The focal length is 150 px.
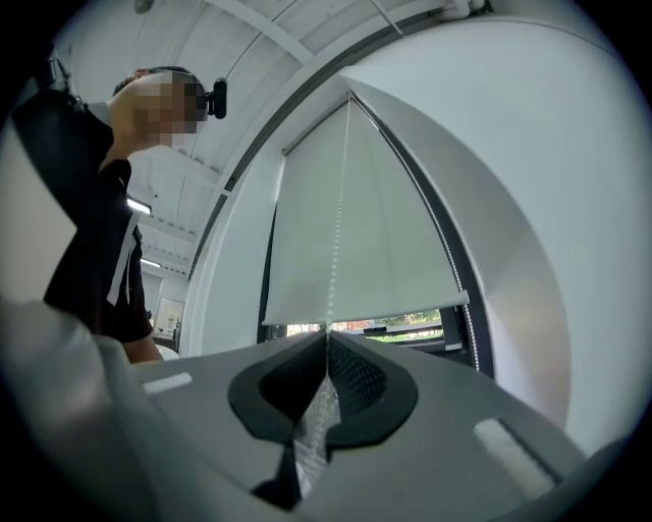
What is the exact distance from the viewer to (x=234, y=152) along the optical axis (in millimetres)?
1197

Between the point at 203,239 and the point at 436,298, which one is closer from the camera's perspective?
the point at 436,298

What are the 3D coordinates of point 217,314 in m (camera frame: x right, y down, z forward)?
(-0.440, 0.219, 0.499)

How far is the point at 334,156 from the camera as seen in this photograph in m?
0.680

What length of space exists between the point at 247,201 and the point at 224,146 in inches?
48.72

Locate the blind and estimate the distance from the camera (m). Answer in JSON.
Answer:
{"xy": [357, 225], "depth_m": 0.472}

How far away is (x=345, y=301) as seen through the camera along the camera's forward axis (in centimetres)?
41.9

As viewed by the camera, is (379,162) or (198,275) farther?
(198,275)

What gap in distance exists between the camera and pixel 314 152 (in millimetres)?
838

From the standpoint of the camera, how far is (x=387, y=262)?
0.375 m

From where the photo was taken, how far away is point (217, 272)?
549 millimetres

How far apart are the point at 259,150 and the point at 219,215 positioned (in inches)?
48.20

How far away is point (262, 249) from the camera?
768 millimetres

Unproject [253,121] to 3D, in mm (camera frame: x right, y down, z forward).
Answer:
(-738, -1289, 1084)

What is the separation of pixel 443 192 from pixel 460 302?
25.0cm

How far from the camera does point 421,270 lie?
0.317 metres

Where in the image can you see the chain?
(332, 286)

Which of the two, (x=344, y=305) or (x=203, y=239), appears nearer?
(x=344, y=305)

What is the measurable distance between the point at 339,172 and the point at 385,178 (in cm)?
23.9
